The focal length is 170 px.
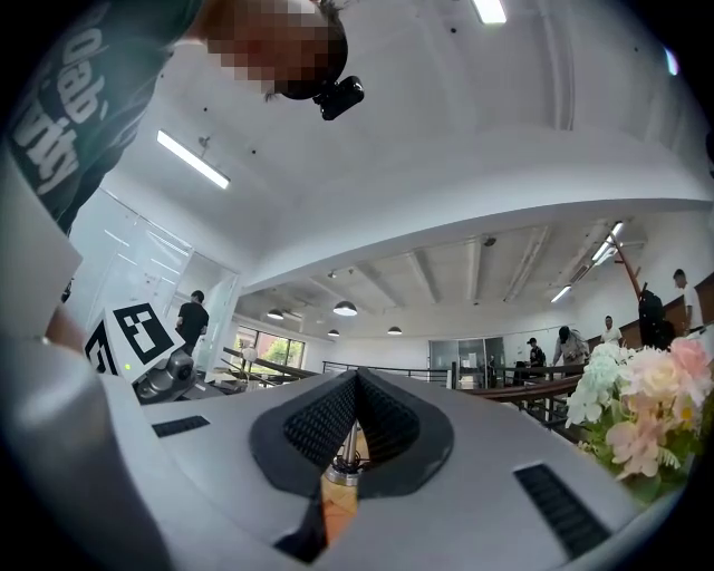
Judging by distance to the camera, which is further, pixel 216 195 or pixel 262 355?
pixel 262 355

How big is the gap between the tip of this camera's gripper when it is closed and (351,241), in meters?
1.658

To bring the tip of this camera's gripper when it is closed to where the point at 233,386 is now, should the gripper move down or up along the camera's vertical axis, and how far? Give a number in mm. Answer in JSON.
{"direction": "down", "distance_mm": 618}

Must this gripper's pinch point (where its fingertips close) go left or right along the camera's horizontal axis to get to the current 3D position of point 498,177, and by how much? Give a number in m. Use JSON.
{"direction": "right", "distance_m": 1.223}

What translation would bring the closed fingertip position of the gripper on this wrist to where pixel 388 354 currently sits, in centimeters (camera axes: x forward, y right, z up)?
(635.2, 122.0, -268.0)

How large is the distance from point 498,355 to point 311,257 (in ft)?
24.139

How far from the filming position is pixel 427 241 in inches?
54.32

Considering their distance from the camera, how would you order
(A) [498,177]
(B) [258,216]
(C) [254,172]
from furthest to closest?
(B) [258,216], (C) [254,172], (A) [498,177]

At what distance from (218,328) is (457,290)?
648.3 cm

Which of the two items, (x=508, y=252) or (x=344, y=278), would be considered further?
(x=344, y=278)

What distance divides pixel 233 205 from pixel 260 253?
1169 millimetres

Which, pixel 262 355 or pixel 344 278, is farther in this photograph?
pixel 262 355

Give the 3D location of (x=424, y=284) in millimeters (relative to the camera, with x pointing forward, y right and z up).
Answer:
(4957, 2012, 37)

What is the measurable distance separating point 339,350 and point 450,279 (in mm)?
5534

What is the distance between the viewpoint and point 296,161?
2203 millimetres

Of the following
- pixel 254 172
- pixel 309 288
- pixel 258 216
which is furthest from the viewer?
pixel 309 288

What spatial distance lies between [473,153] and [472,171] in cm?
35.6

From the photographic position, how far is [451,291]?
5399mm

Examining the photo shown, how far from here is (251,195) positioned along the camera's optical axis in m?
2.701

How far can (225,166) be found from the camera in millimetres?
2113

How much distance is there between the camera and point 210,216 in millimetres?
2713

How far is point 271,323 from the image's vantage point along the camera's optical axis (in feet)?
19.565

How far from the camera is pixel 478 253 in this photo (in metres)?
3.294

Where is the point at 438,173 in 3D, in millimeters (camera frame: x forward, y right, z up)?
(1451, 826, 1160)

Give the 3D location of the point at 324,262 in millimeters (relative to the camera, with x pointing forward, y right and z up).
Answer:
(1881, -391, 267)

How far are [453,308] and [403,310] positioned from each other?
202.1 cm

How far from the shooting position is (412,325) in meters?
6.513
